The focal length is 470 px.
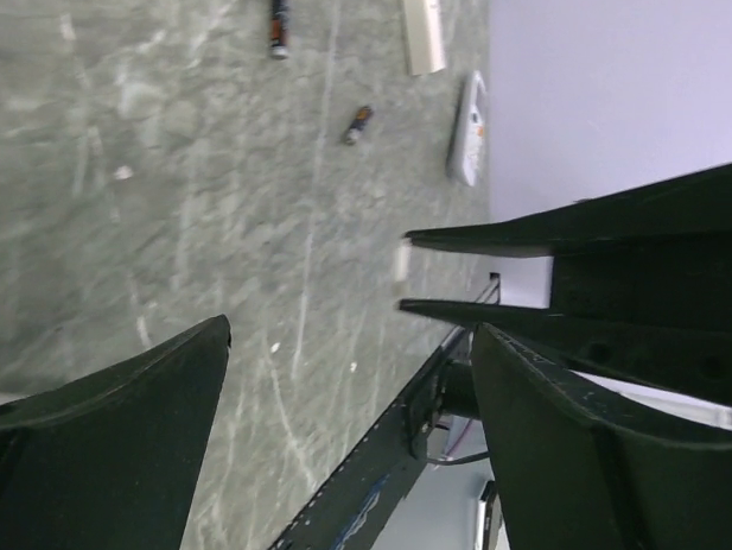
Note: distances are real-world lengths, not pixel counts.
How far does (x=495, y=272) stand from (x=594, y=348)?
25.88 inches

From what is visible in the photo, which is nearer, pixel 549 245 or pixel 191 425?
pixel 191 425

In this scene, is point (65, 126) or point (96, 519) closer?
point (96, 519)

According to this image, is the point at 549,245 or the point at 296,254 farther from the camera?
the point at 296,254

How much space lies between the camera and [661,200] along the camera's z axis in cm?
15.1

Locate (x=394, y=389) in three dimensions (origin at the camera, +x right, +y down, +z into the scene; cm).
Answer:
(2.9, 11.4, 46.6)

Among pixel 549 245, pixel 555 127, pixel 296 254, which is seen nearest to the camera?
pixel 549 245

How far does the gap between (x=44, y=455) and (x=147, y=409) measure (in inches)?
1.15

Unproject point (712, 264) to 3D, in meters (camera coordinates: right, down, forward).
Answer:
(0.112, -0.003, 0.148)

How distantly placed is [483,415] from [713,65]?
0.665 meters

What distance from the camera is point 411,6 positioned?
1.329 feet

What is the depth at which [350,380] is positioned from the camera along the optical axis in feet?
1.272

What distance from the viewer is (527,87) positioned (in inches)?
26.56

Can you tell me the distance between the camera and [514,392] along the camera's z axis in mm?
102

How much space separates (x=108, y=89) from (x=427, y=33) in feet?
1.004

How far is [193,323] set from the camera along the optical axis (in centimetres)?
24.1

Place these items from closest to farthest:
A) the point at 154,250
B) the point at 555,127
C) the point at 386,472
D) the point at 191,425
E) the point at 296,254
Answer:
the point at 191,425 < the point at 154,250 < the point at 296,254 < the point at 386,472 < the point at 555,127

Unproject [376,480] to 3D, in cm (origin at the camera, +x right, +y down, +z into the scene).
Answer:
(1.0, 19.7, 44.3)

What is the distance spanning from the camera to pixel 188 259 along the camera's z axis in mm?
234

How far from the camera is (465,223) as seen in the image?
2.050 feet

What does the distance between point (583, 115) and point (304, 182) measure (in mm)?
515

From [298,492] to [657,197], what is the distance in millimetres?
298

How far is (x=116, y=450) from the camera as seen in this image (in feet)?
0.263
